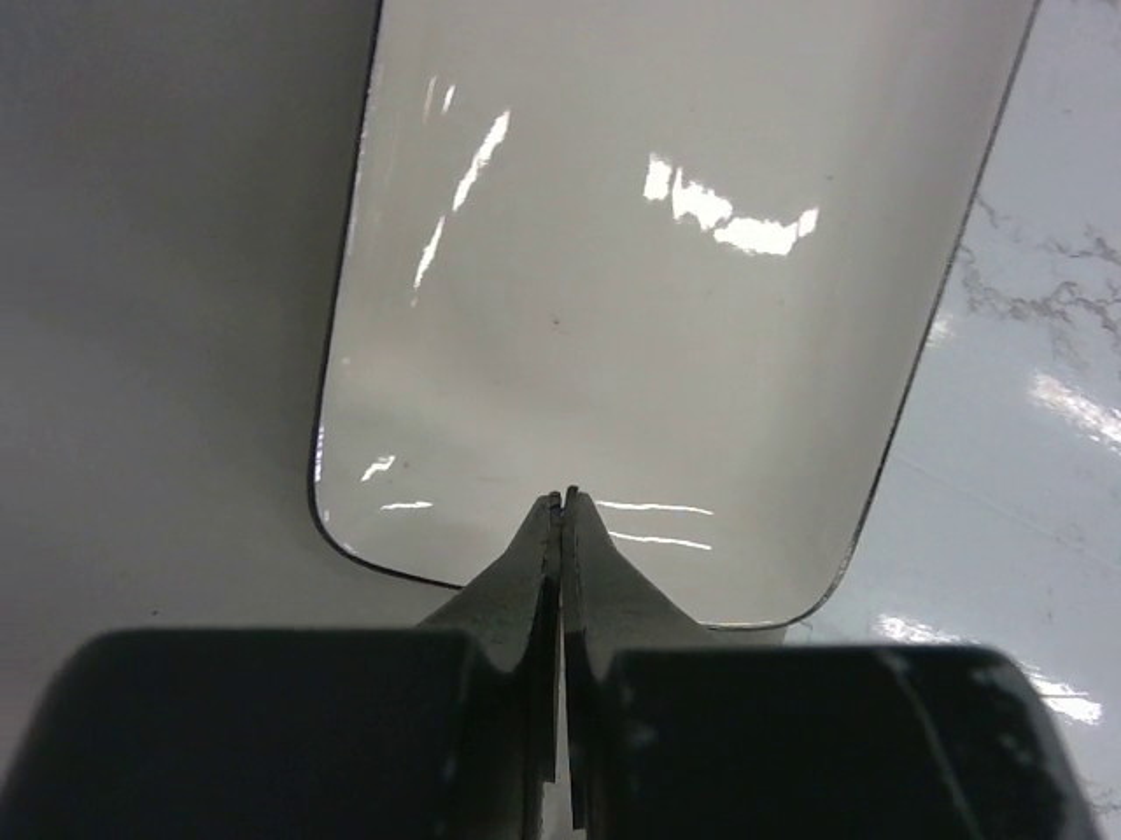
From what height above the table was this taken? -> ~20.6 centimeters.
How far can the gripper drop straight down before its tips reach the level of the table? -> ~6.7 centimeters.
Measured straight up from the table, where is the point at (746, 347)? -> ~1.5 centimeters.
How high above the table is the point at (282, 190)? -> ~0.0 centimeters.
